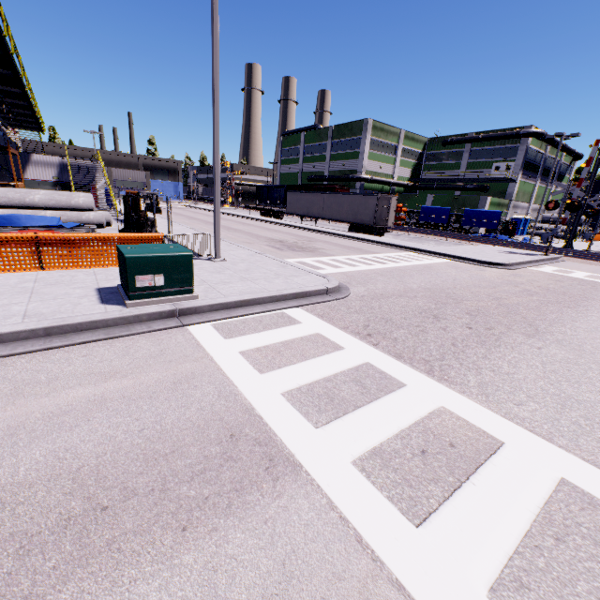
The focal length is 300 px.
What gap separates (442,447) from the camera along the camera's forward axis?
3.56 metres

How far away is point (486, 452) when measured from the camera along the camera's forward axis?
11.6ft

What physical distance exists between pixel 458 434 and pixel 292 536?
2467mm

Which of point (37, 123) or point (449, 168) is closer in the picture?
point (37, 123)

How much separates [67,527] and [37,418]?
5.52 ft

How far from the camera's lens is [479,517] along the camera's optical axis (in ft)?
9.12

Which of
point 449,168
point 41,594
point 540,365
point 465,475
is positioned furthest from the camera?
point 449,168

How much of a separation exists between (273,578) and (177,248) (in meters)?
6.33

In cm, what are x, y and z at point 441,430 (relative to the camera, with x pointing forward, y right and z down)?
(384, 181, 167)

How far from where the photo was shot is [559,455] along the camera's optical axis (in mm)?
3592

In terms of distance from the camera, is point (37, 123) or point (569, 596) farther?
point (37, 123)

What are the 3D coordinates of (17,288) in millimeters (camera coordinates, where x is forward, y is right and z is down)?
(6875, -6478, -269)

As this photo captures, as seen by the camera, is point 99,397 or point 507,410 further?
point 507,410

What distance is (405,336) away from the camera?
662 centimetres

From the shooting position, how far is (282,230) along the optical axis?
90.8ft

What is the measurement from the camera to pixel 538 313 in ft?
29.5

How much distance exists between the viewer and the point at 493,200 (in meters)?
42.2

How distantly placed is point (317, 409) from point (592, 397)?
14.9ft

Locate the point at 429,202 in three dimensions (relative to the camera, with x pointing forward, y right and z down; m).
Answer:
(47.12, 20.40, -15.24)

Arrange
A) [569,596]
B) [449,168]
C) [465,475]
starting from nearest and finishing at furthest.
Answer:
[569,596] < [465,475] < [449,168]

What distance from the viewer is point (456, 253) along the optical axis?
62.0 ft

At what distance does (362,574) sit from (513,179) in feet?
182

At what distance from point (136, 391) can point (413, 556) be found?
12.1ft
